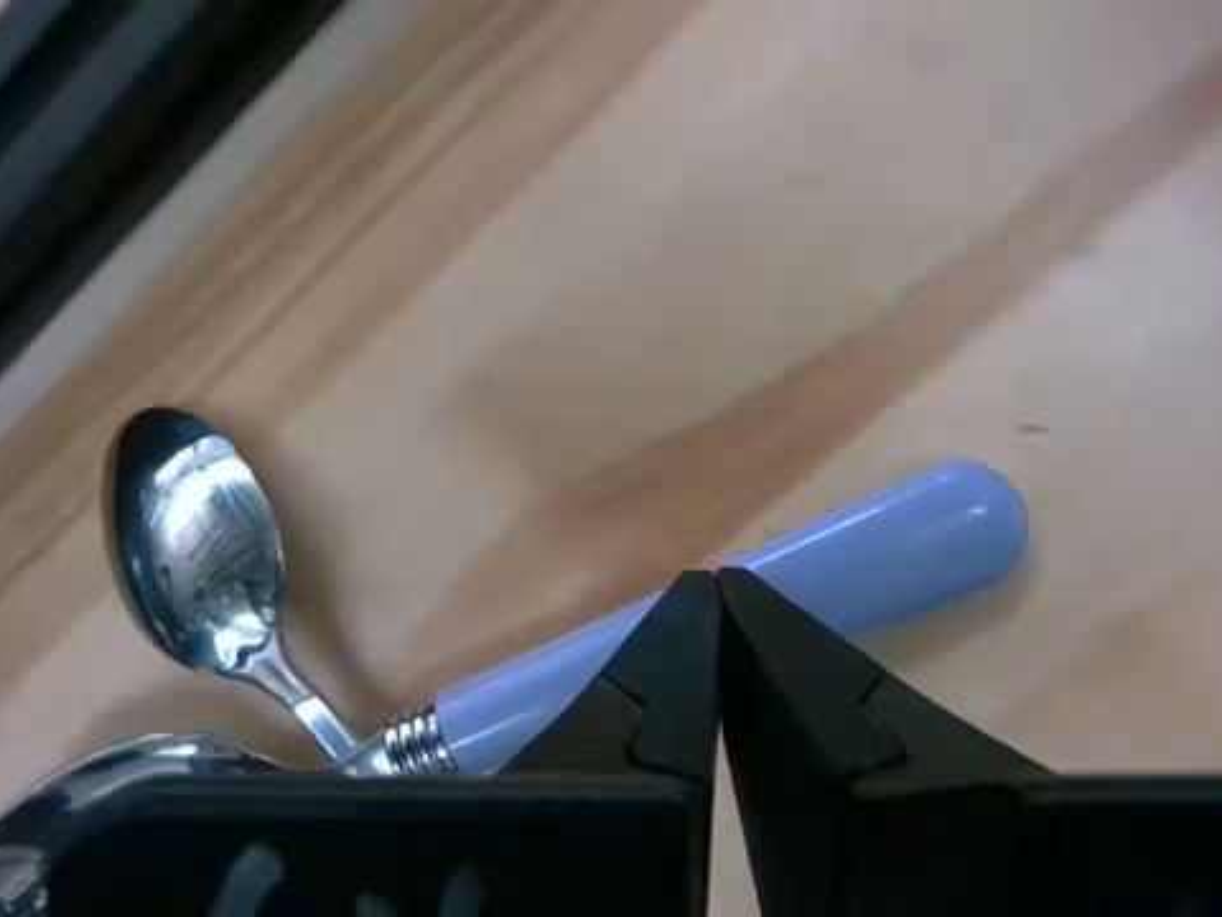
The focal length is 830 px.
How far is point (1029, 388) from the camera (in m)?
0.105
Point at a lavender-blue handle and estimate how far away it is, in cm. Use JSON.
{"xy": [922, 543], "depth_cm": 10.2}
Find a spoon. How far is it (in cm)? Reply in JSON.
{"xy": [197, 559], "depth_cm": 11.1}
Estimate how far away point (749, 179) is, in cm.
10.6
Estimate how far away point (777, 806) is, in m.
0.076
